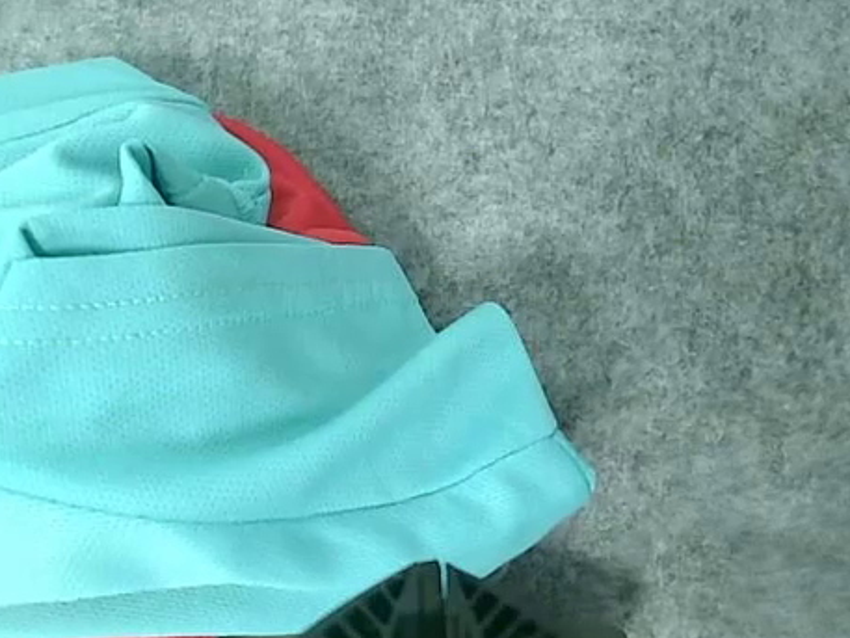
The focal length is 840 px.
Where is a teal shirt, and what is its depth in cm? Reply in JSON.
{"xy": [179, 408], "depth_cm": 17.4}
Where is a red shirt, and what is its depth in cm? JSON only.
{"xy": [291, 190], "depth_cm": 22.7}
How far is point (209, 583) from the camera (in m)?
0.183
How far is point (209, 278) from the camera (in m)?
0.175
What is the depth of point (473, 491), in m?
0.207
